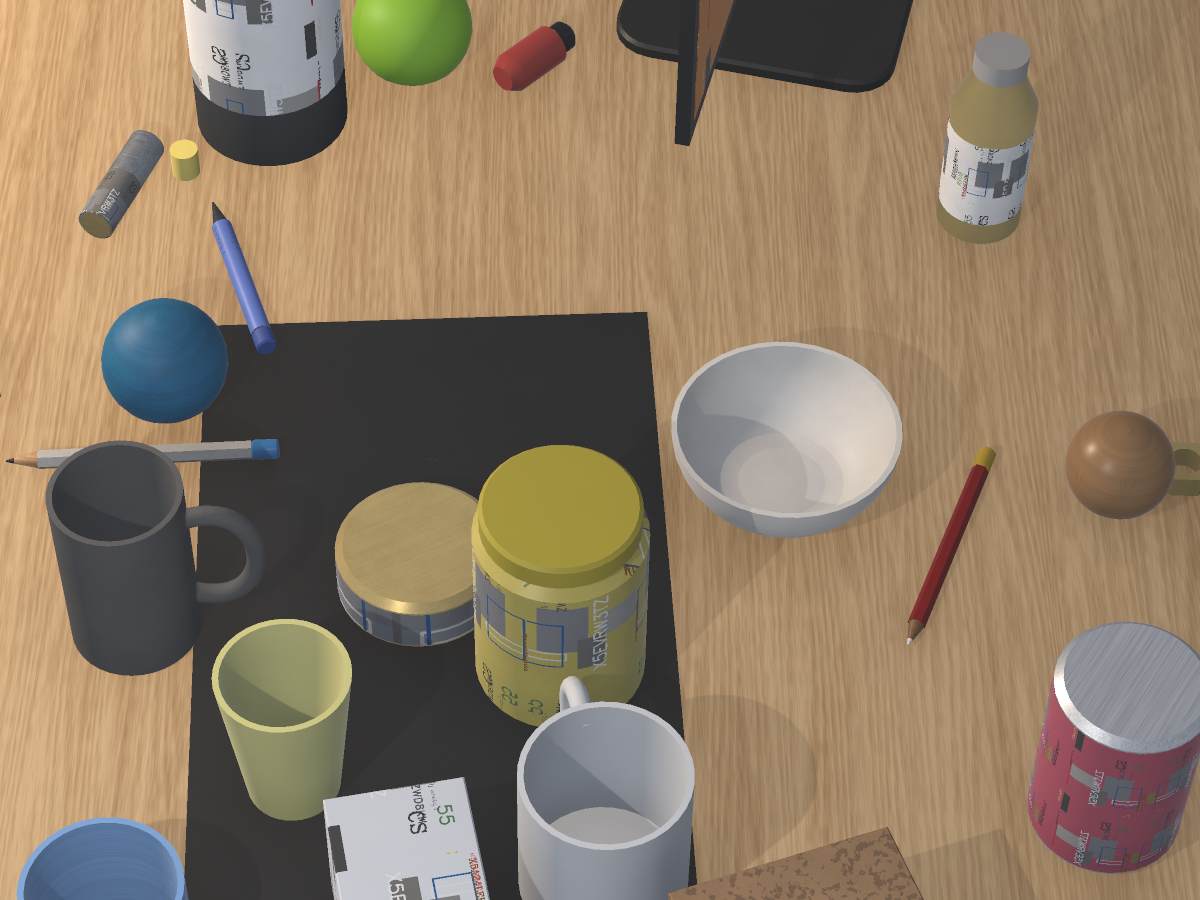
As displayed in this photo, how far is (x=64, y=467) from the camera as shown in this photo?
4.846 ft

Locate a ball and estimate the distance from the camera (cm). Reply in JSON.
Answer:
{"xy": [164, 360], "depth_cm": 158.4}

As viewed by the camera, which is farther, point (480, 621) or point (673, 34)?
point (673, 34)

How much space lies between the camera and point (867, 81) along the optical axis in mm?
1803

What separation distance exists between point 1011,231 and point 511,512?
0.436 meters

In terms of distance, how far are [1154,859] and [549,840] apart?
0.990ft

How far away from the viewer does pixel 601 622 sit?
1.442m

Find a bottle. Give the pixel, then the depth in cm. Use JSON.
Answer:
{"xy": [988, 143], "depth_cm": 167.1}

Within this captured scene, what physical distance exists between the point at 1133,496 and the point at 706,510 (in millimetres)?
221

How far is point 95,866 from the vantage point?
1401mm

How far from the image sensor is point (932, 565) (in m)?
1.573

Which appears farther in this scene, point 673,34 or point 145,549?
point 673,34

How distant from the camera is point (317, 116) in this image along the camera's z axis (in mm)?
1749

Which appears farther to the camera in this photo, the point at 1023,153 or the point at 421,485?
the point at 1023,153

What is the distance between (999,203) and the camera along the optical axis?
1707 mm

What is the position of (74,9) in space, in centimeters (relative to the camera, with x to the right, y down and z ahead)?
(-31.8, -26.7, 184.8)

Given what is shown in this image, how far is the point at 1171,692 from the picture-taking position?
139.6 centimetres

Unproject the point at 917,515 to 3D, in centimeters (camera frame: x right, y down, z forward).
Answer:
(16.7, 3.4, 160.2)

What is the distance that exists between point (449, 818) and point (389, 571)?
179 millimetres
